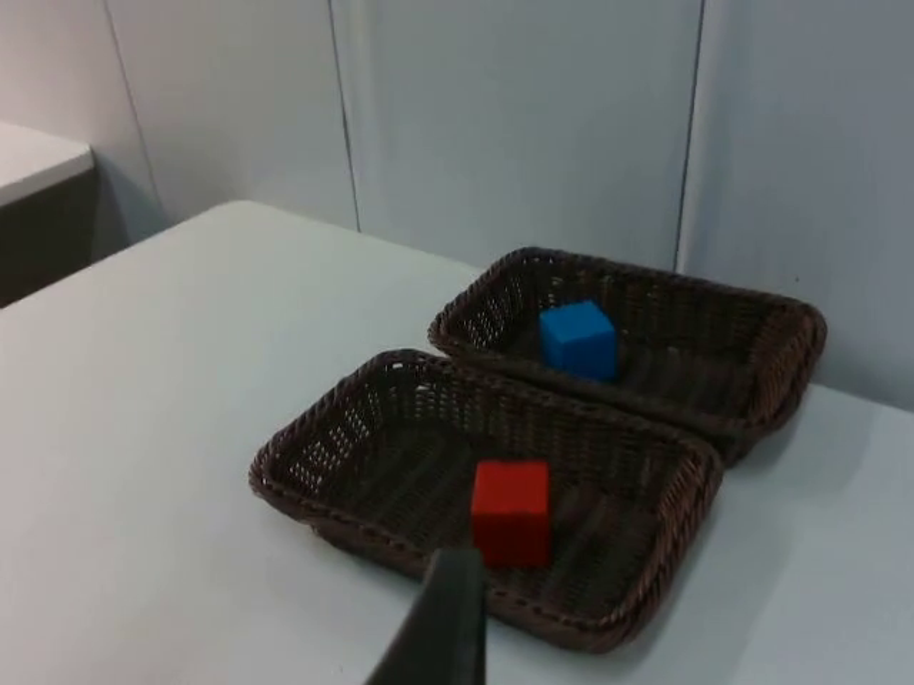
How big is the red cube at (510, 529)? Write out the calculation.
True size ≈ 6.8 cm
Opposite edges: (510, 463), (510, 565)
Size in pixels = 565 − 463 = 102 px
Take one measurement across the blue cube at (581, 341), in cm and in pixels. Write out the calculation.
True size ≈ 6.1 cm
Opposite edges: (541, 341), (616, 341)
Size in pixels = 616 − 541 = 75 px
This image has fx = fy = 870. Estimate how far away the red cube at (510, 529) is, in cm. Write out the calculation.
Depth = focal length × true size ÷ size in pixels = 870 × 6.8 ÷ 102 = 58.0 cm
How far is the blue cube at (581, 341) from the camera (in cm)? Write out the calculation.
Depth = focal length × true size ÷ size in pixels = 870 × 6.1 ÷ 75 = 70.8 cm
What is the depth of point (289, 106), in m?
1.01
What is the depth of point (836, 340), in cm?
75.2
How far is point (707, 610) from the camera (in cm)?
56.1
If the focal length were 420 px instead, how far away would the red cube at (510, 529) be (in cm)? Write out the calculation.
Depth = focal length × true size ÷ size in pixels = 420 × 6.8 ÷ 102 = 28.0 cm
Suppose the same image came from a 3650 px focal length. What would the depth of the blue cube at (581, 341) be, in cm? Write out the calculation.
Depth = focal length × true size ÷ size in pixels = 3650 × 6.1 ÷ 75 = 296.9 cm
